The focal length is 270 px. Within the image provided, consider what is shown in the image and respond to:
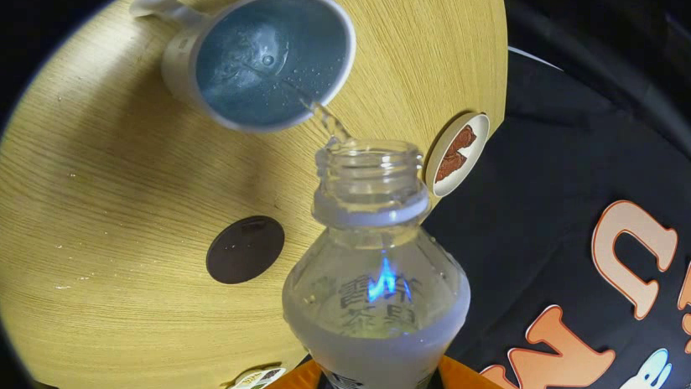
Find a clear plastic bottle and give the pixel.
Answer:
(376, 288)

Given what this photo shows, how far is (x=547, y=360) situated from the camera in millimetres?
383

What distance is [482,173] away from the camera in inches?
27.09

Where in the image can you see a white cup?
(262, 58)

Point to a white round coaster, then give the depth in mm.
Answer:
[458,152], 503 mm

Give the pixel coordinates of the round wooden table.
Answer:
(90,204)

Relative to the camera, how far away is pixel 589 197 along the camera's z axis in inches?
20.75

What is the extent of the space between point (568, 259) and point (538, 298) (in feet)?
0.447

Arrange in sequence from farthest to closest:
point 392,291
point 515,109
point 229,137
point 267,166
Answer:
point 515,109, point 267,166, point 229,137, point 392,291

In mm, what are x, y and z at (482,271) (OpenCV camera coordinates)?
(321, 200, 564)

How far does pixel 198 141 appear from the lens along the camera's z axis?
0.627 feet

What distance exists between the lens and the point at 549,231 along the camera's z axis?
53.8cm

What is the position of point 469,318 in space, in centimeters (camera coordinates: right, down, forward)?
(28.0, 32.0, 51.9)

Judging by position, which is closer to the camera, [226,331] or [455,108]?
[226,331]

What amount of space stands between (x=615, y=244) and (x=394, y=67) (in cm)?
71.3

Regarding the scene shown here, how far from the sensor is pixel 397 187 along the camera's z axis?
0.072 metres

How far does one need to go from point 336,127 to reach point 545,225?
23.12 inches

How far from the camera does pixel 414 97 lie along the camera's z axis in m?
0.339

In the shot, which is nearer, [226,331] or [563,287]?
[226,331]

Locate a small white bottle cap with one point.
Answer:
(253, 381)

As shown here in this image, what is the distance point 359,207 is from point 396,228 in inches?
0.49

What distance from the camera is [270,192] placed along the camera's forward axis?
0.918 ft

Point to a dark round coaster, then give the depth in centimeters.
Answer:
(245,249), 29.6 centimeters
